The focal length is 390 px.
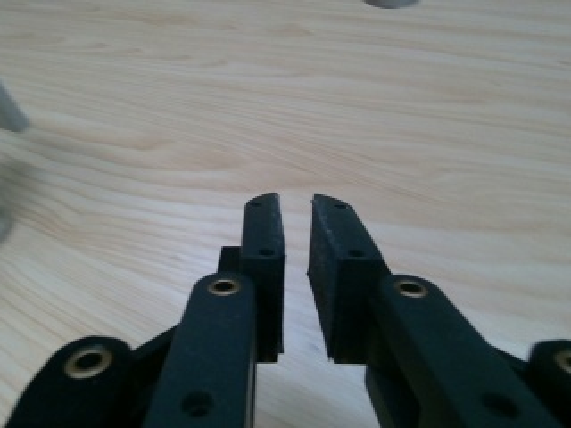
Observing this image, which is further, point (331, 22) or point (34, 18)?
point (34, 18)

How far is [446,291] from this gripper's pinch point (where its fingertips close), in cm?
8.5

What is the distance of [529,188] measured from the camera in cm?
19.9

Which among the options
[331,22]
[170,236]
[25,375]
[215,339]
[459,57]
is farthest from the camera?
[331,22]

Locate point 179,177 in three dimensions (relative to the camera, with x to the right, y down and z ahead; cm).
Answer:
(-5.9, -2.0, 21.3)

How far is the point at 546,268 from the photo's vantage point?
0.169 m

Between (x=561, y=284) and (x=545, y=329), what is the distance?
0.024 metres

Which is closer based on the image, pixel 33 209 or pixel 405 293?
pixel 405 293

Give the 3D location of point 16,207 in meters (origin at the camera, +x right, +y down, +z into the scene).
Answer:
(-0.147, -0.003, 0.203)

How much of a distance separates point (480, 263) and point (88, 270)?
0.176m

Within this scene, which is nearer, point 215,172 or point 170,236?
point 170,236

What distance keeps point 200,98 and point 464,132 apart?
16.8cm

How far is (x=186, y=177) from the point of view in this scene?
0.697ft

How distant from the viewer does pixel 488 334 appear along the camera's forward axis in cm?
15.1

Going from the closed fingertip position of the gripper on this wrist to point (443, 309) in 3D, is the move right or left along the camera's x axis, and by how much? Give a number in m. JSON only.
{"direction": "right", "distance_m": 0.024}

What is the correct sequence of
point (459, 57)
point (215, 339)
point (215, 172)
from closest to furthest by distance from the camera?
point (215, 339)
point (215, 172)
point (459, 57)

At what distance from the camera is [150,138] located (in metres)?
0.237

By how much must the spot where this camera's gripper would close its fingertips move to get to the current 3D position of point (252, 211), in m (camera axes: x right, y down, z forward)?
(-0.011, -0.007, -0.016)

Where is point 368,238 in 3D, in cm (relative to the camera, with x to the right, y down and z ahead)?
(1.7, 0.5, 8.4)

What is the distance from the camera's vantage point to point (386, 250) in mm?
176

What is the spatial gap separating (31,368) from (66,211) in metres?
0.084

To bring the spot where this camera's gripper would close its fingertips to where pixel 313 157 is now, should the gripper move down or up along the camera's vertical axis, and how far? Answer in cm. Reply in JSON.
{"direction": "up", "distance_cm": 3.8}

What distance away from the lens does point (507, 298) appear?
0.525 feet

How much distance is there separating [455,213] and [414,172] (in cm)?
3.2

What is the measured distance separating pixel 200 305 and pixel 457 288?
0.131 metres

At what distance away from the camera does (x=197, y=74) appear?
0.287 m

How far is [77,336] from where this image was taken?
0.502 ft
